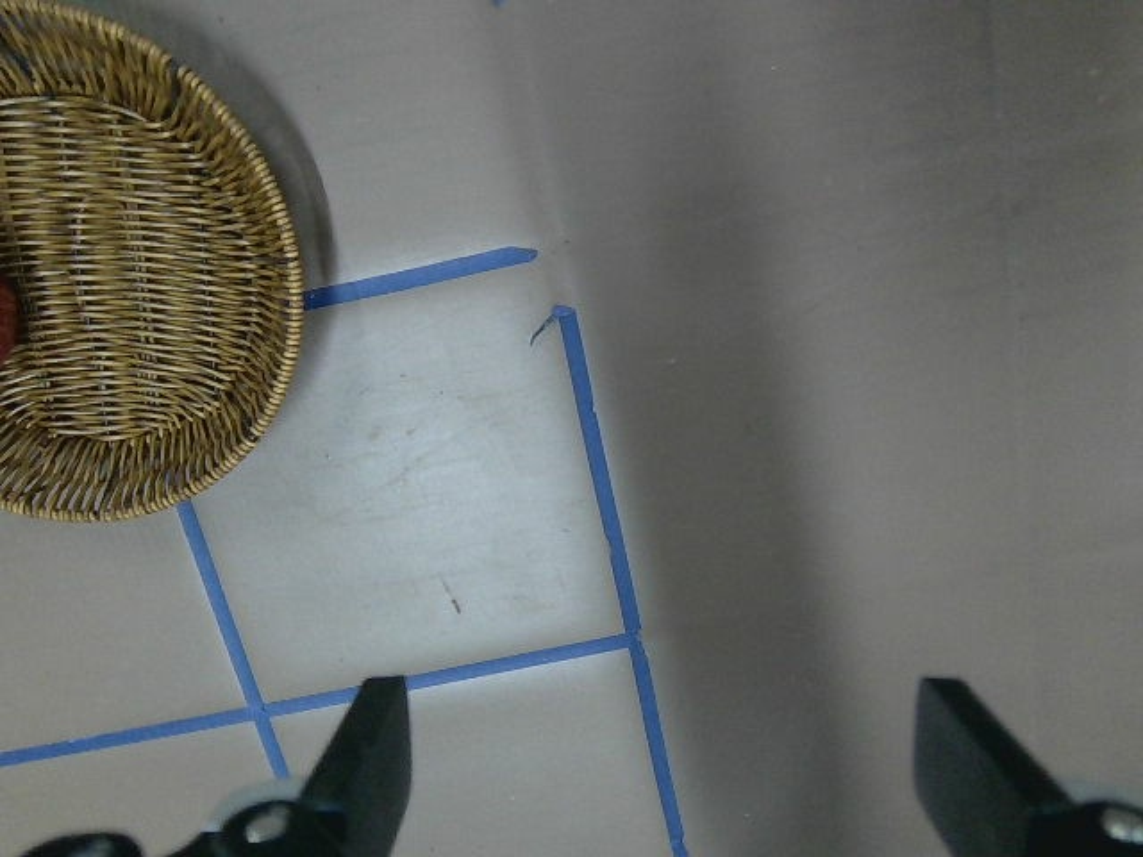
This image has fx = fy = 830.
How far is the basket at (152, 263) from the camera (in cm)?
39.7
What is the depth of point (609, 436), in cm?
45.8
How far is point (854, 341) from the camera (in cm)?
44.7
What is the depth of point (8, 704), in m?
0.493
